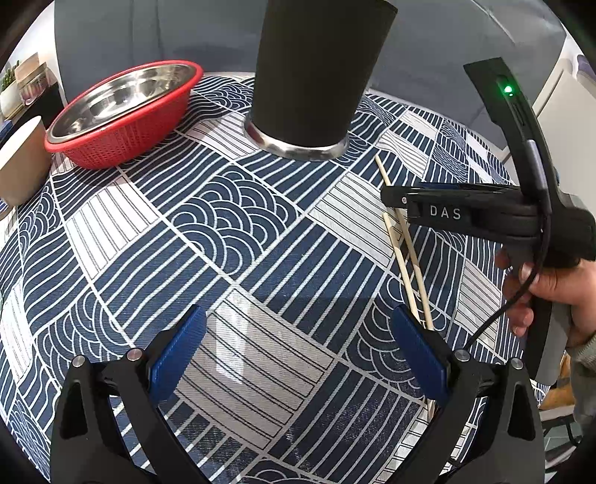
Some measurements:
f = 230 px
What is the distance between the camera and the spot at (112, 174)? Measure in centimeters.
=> 15.5 cm.
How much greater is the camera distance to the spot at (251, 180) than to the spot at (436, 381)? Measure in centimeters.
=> 11.9 cm.
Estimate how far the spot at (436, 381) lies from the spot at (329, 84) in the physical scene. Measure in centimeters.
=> 19.5 cm.
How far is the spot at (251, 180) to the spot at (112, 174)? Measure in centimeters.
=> 13.7 cm.
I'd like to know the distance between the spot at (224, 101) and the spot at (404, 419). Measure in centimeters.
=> 36.6 cm.
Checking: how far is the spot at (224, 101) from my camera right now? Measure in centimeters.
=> 24.1 cm.
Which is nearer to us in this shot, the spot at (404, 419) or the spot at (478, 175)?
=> The spot at (404, 419).
